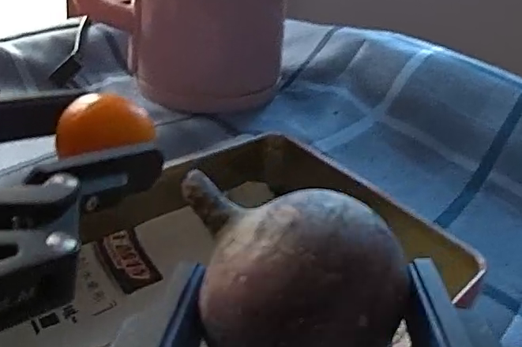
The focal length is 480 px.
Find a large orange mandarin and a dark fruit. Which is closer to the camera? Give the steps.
Large orange mandarin: pixel (95, 119), depth ≈ 16.3 cm
Dark fruit: pixel (306, 286), depth ≈ 9.0 cm
Depths: 9.0 < 16.3
Closer to the camera: dark fruit
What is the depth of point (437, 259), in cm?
22.7
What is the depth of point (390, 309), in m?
0.096
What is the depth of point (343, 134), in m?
0.378
